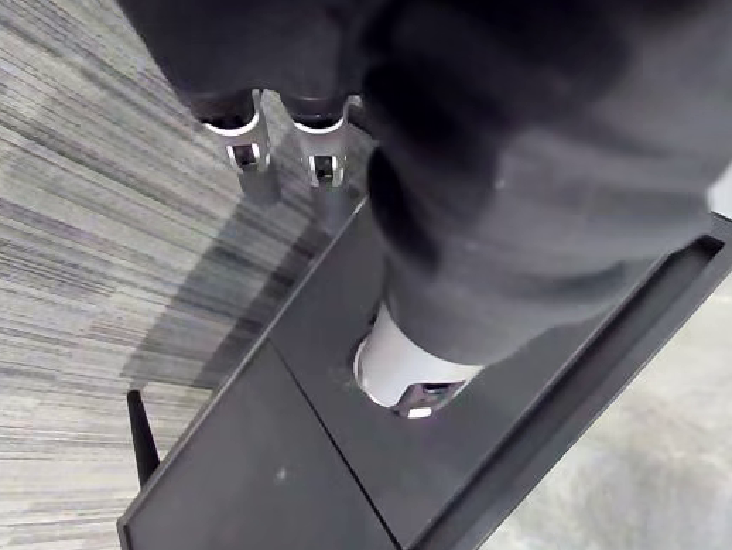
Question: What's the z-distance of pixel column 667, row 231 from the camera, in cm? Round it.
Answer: ~6 cm

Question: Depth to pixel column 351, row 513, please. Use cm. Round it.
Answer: ~41 cm

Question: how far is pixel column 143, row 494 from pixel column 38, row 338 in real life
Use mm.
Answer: ~288 mm

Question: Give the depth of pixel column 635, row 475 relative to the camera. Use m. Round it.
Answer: ~0.29 m

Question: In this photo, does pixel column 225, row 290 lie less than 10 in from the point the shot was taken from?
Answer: no

